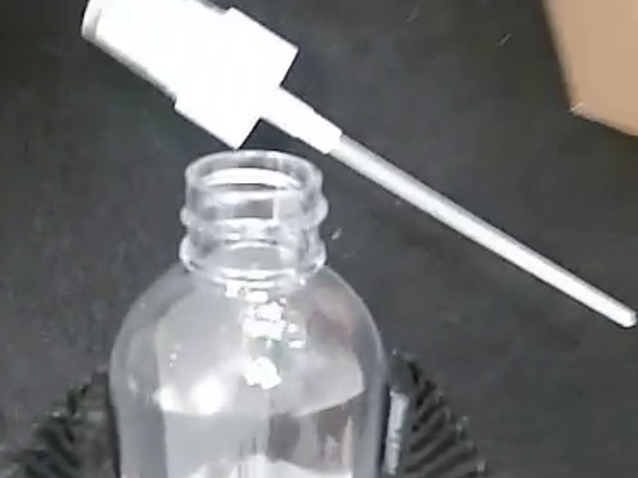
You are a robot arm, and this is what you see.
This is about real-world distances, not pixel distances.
How far is the spot at (417,322) to the spot at (7,372)? Tell me briefly. Answer: Around 10.5 cm.
Depth reading at the spot at (172,437)? Tell me briefly. Answer: Depth: 11.3 cm.
From the camera, how far is the spot at (417,322)? Answer in a sentence. Answer: The camera is 19.7 cm from the spot at (417,322).
What's the z-distance of the spot at (343,120) from the camera? Tell me briefly. Answer: Roughly 18.2 cm.
distance camera the spot at (93,336)
Tell me briefly. Answer: Approximately 19.2 cm.
Is the spot at (177,465) or is the spot at (577,256) the farther one from the camera? Answer in a sentence. Answer: That's the spot at (577,256).
The spot at (7,372) — depth? Tell me briefly. Answer: 19.2 cm or so.
